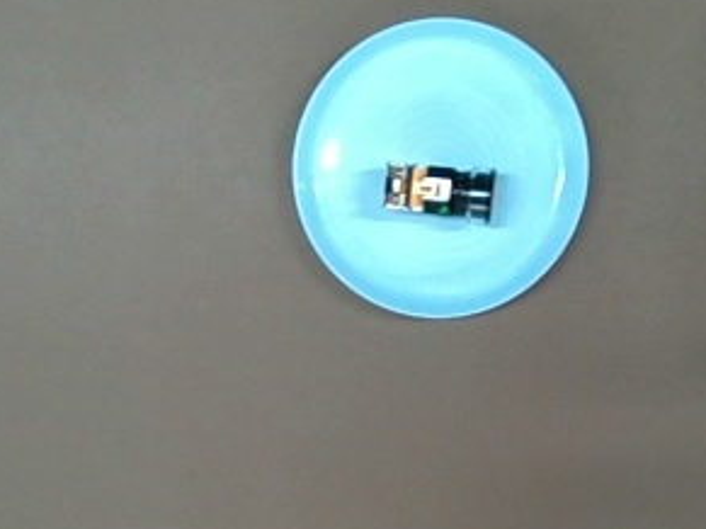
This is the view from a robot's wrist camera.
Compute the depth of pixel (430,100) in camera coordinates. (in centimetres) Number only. 61.3
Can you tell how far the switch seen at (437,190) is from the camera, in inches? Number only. 23.2
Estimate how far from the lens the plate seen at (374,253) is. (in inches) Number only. 24.5
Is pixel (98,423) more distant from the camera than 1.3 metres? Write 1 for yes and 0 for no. 0
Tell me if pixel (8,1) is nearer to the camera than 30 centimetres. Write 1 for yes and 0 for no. 0
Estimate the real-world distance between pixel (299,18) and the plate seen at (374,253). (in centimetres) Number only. 15.7
